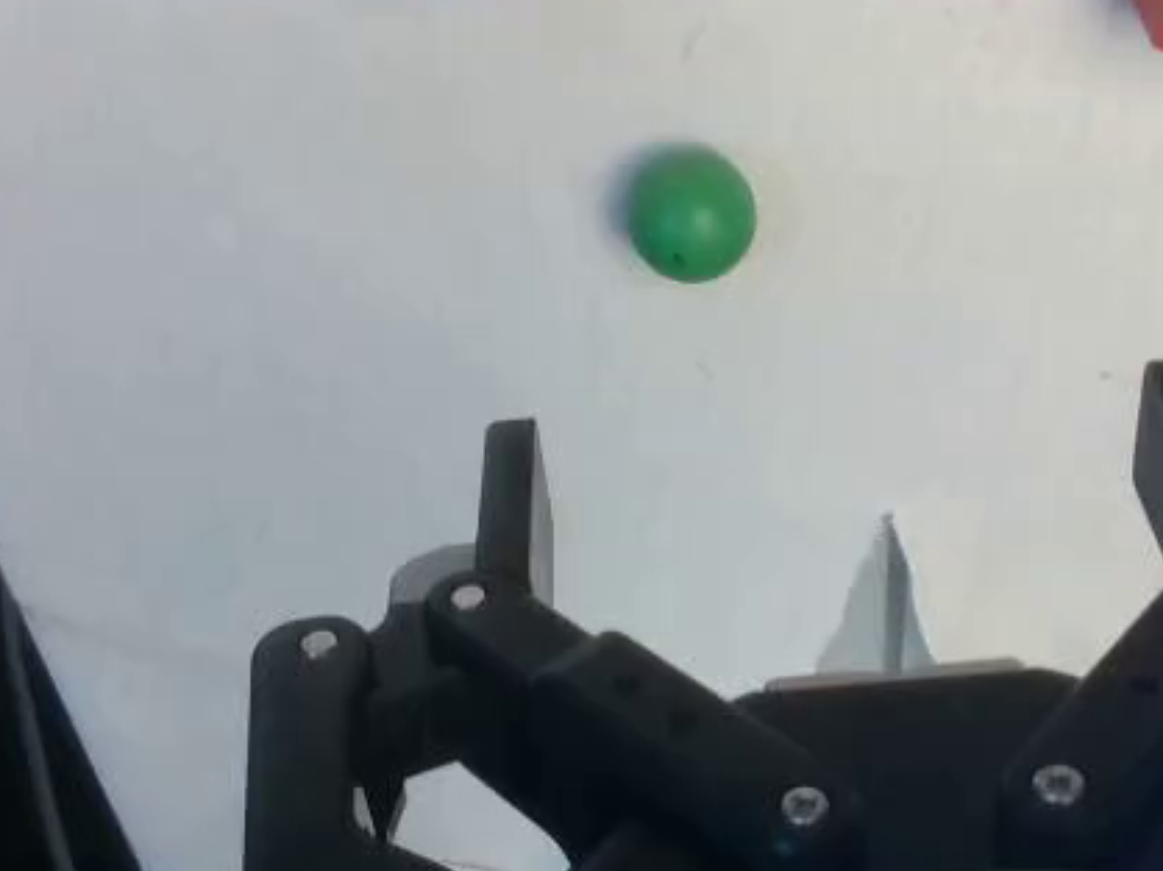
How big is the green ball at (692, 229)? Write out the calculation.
True size: about 4.3 cm
Edge pixels: (692, 148), (692, 282)
Size in pixels = 282 - 148 = 134 px
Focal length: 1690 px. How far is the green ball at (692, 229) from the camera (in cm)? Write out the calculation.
Distance = focal length * true size / size in pixels = 1690 * 4.3 / 134 = 54.2 cm
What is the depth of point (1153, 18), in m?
0.506
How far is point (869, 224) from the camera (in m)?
0.598
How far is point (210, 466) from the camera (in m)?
0.681
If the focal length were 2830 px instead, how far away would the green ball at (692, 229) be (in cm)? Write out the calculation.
Distance = focal length * true size / size in pixels = 2830 * 4.3 / 134 = 90.8 cm
